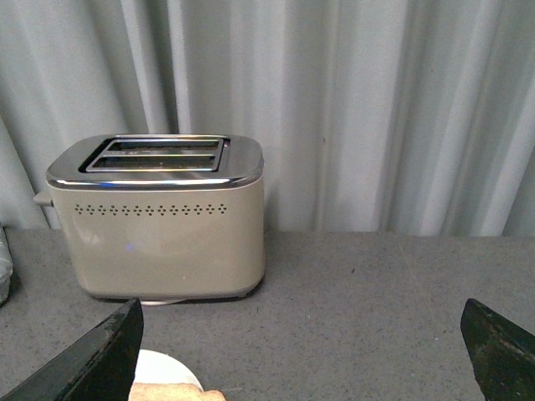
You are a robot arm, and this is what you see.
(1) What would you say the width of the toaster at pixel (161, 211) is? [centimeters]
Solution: 23.7 centimeters
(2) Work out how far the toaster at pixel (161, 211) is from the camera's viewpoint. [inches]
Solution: 17.0 inches
